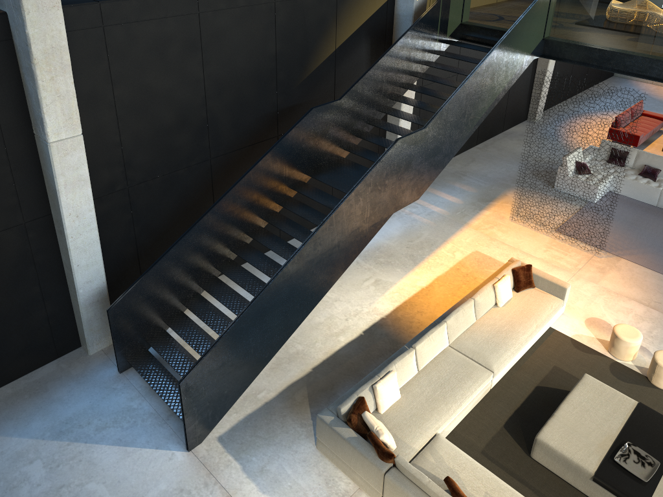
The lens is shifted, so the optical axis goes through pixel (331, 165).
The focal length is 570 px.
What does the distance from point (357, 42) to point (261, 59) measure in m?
2.27

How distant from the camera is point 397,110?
10.4m

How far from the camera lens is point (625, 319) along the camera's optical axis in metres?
9.18

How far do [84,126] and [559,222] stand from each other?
30.6ft

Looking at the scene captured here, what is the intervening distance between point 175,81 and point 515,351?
6.15 metres

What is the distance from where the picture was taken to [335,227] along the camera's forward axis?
7529mm

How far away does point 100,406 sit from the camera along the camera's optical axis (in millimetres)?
7433

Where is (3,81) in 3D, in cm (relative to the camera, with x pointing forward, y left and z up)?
(649, 375, 96)

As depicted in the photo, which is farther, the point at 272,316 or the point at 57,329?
the point at 57,329

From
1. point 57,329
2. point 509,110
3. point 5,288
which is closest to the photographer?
point 5,288

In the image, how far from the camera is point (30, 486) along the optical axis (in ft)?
21.1

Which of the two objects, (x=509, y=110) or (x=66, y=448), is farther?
(x=509, y=110)

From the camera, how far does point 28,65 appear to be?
6.30 m

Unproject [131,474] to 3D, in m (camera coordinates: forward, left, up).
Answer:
(6.58, 2.32, -3.58)

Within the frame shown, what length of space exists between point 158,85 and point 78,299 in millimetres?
3139

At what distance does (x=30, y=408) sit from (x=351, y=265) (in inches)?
212

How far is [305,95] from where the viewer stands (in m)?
10.1

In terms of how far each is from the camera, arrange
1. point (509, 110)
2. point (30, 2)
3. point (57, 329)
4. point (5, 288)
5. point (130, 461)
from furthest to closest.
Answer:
point (509, 110), point (57, 329), point (5, 288), point (130, 461), point (30, 2)

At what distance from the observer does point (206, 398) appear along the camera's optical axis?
6.77 m

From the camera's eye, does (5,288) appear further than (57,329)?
No

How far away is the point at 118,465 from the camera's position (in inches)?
263

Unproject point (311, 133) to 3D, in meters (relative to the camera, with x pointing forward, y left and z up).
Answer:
(9.20, 0.32, 0.52)

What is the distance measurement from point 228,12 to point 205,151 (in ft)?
7.06
